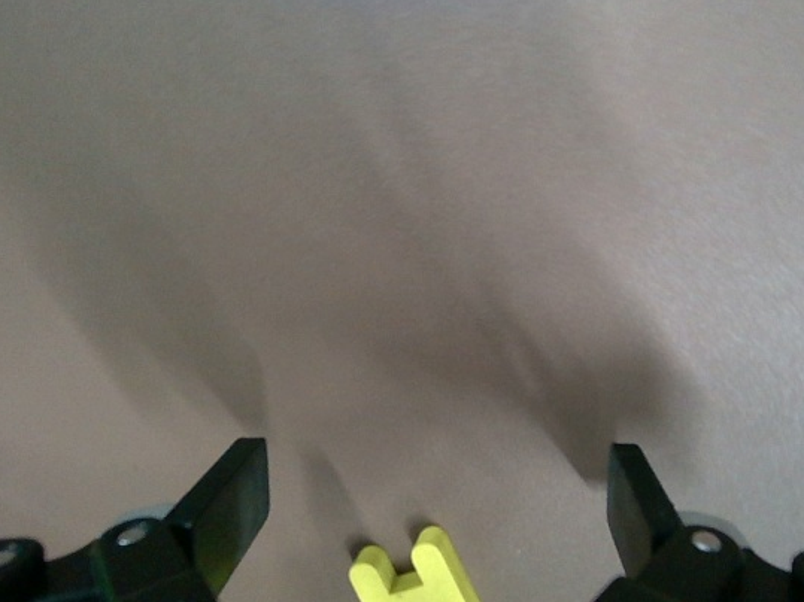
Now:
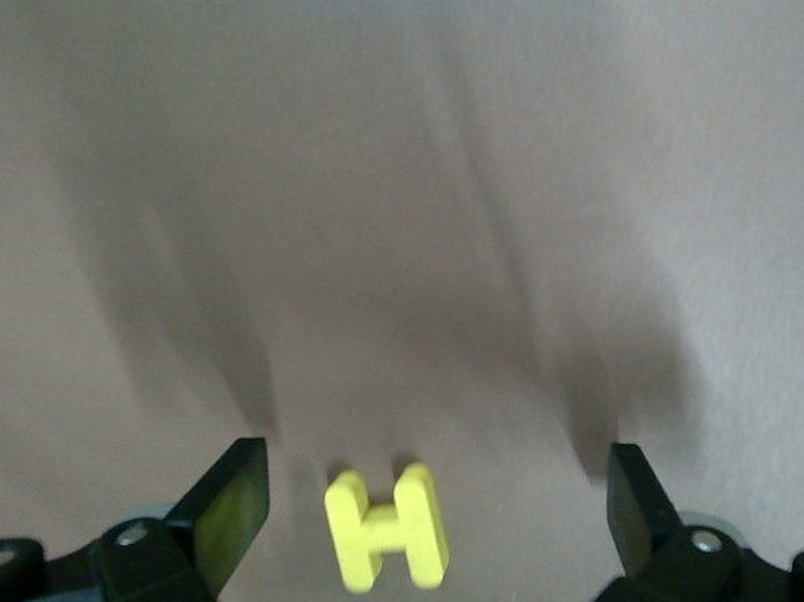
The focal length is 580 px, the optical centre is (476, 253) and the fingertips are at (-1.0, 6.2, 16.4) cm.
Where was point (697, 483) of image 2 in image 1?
[699, 488]
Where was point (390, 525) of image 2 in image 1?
[415, 590]
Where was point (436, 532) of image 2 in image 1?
[461, 591]
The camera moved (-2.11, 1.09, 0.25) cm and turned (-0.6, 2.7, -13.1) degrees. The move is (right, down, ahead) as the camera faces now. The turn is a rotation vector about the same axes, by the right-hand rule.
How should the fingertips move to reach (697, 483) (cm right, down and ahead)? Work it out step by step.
Same point in image 1: (699, 488)
Lens distortion: small
Corrected for the turn = (699, 488) rotated by (0.6, -2.7, 13.1) degrees = (611, 518)
Shift in x = 611 - 697 = -86 px
Pixels from centre = 611 - 476 = 135 px
Depth = (focal length * move right - pixels from centre * move ahead) / shift = (580 * (-2.11) - 135 * 0.25) / (-86) = (-1223.8 - 33.75) / (-86) = -1257.55 / (-86) = 14.6 cm
Right of the camera = (x - centre x) * depth / focal length = (697 - 476) * 14.6 / 580 = 5.6 cm
Down from the camera = (y - centre y) * depth / focal length = (483 - 253) * 14.6 / 580 = 5.8 cm
From the fingertips = (right, down, depth) - fingertips = (5.6, 5.8, 14.6) - (-1.0, 6.2, 16.4) = (6.6, -0.4, -1.8) cm
Between the fingers? no
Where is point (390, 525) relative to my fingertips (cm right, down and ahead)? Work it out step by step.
Same point in image 1: (415, 590)
Lens distortion: small
Corrected for the turn = (415, 590) rotated by (0.6, -2.7, 13.1) degrees = (313, 559)
Shift in x = 313 - 390 = -77 px
Pixels from centre = 313 - 476 = -163 px
Depth = (focal length * move right - pixels from centre * move ahead) / shift = (580 * (-2.11) - (-163) * 0.25) / (-77) = (-1223.8 - (-40.75)) / (-77) = -1183.05 / (-77) = 15.4 cm
Right of the camera = (x - centre x) * depth / focal length = (390 - 476) * 15.4 / 580 = -2.3 cm
Down from the camera = (y - centre y) * depth / focal length = (525 - 253) * 15.4 / 580 = 7.2 cm
From the fingertips = (right, down, depth) - fingertips = (-2.3, 7.2, 15.4) - (-1.0, 6.2, 16.4) = (-1.3, 1.0, -1.0) cm
Between the fingers? yes
